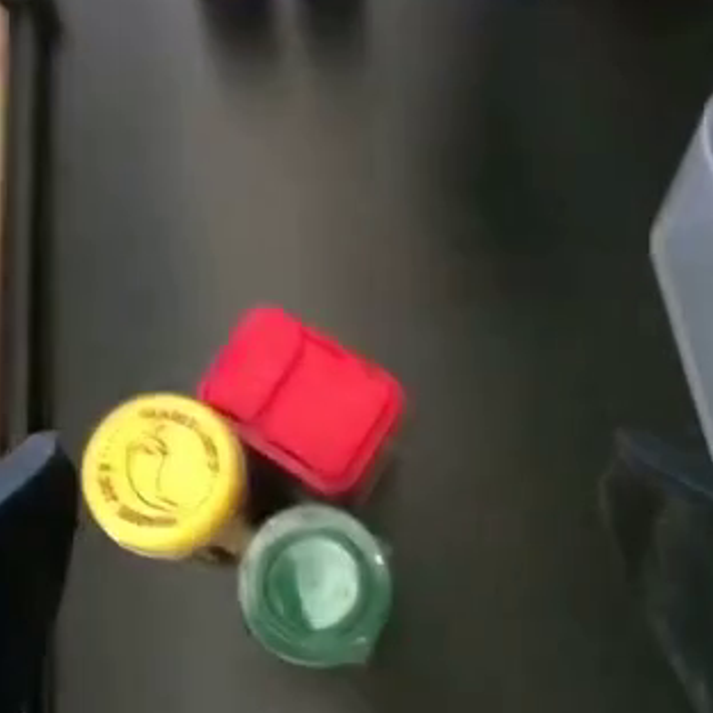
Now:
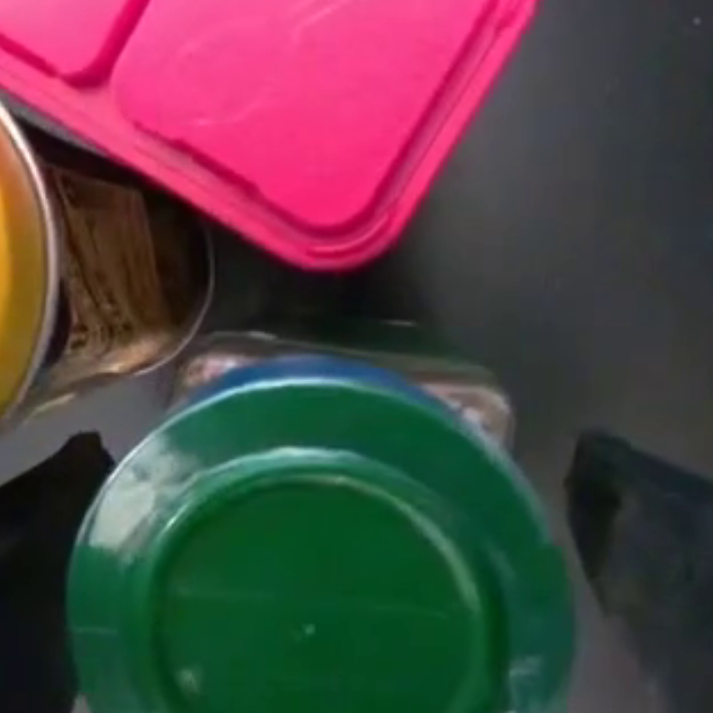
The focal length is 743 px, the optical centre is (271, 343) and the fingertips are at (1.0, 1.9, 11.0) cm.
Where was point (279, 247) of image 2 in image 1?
[313, 484]
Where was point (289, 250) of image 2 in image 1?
[317, 484]
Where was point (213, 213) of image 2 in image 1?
[290, 470]
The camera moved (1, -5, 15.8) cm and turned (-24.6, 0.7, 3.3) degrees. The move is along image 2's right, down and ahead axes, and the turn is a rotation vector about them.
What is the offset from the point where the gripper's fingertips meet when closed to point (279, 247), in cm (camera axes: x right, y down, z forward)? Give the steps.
In image 1: (313, 484)
Lens distortion: small
With the camera's turn undone = (313, 484) rotated by (24.6, -0.7, -3.3) degrees = (303, 157)
Shift in y = 157 - 247 = -90 px
Pixels from centre = 157 - 343 = -186 px
Depth = (focal length · move down - pixels from centre · move ahead) / shift = (743 · (-5) - (-186) · 15.8) / (-90) = (-3715 - (-2938.8)) / (-90) = -776.2 / (-90) = 8.6 cm
Right of the camera = (x - centre x) · depth / focal length = (279 - 271) · 8.6 / 743 = 0.1 cm
Down from the camera = (y - centre y) · depth / focal length = (247 - 343) · 8.6 / 743 = -1.1 cm
Offset = (right, down, depth) - fingertips = (0.1, -1.1, 8.6) - (1.0, 1.9, 11.0) = (-0.9, -3.0, -2.4) cm
Between the fingers? no
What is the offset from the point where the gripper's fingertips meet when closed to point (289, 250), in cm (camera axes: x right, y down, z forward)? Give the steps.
In image 1: (317, 484)
Lens distortion: small
With the camera's turn undone = (317, 484) rotated by (24.6, -0.7, -3.3) degrees = (307, 157)
Shift in y = 157 - 250 = -93 px
Pixels from centre = 157 - 343 = -186 px
Depth = (focal length · move down - pixels from centre · move ahead) / shift = (743 · (-5) - (-186) · 15.8) / (-93) = (-3715 - (-2938.8)) / (-93) = -776.2 / (-93) = 8.3 cm
Right of the camera = (x - centre x) · depth / focal length = (289 - 271) · 8.3 / 743 = 0.2 cm
Down from the camera = (y - centre y) · depth / focal length = (250 - 343) · 8.3 / 743 = -1.0 cm
Offset = (right, down, depth) - fingertips = (0.2, -1.0, 8.3) - (1.0, 1.9, 11.0) = (-0.8, -2.9, -2.7) cm
Between the fingers? no
